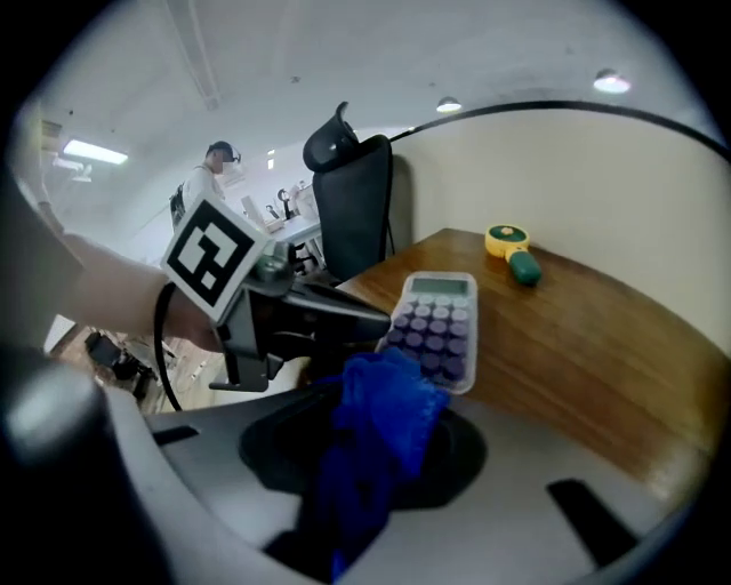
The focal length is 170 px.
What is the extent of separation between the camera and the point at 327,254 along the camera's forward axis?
83.0cm

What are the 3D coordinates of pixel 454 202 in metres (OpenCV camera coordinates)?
(0.216, -0.230, 0.375)

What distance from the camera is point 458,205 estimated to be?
14.47 inches

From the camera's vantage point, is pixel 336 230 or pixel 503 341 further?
pixel 336 230

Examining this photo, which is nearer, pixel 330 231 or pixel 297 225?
pixel 330 231

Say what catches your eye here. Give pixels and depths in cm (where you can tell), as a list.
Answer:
- calculator (436, 325): 16.7 cm
- cloth (382, 427)

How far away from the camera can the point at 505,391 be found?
116 millimetres

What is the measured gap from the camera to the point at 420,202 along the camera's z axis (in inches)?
18.36

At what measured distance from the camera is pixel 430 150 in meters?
0.34

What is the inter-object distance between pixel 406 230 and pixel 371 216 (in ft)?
0.53

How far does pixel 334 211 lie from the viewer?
647mm

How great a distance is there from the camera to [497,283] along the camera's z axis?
8.56 inches

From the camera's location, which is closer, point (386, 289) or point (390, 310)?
point (390, 310)

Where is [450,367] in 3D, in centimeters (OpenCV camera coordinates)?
(7.1, 6.2, 13.2)

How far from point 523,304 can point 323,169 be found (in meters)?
0.76

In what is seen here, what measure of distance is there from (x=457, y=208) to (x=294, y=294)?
1.422 ft

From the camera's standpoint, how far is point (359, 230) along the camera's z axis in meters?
0.56
